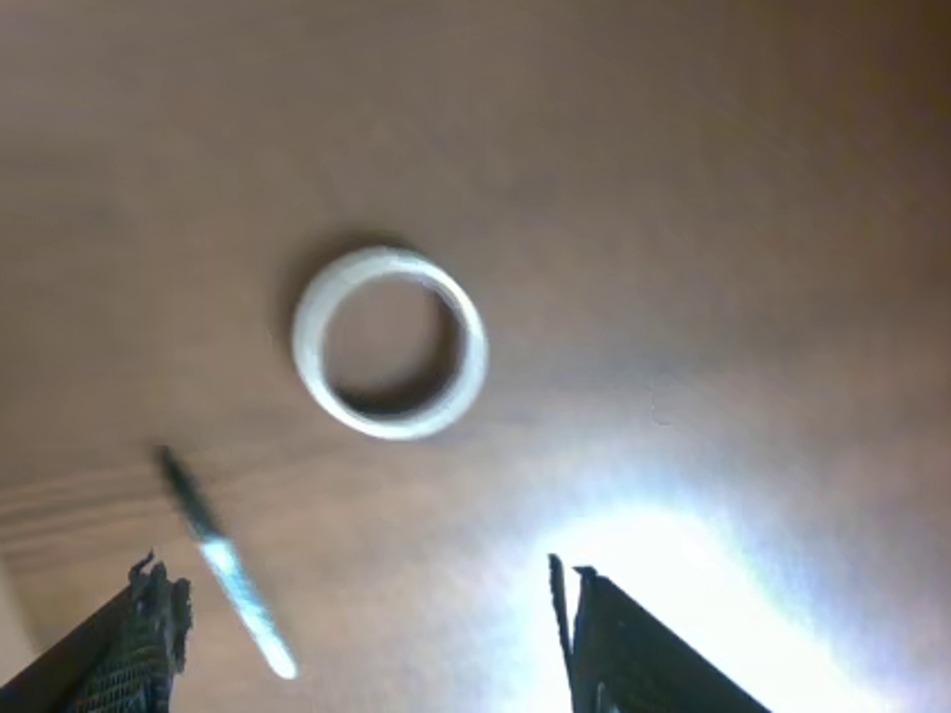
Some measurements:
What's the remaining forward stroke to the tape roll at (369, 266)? 11.0 inches
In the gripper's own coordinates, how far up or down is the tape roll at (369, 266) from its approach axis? down 1.8 inches
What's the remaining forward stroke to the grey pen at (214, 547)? 9.0 inches
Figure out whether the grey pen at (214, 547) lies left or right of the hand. left
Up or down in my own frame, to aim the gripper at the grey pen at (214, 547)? down
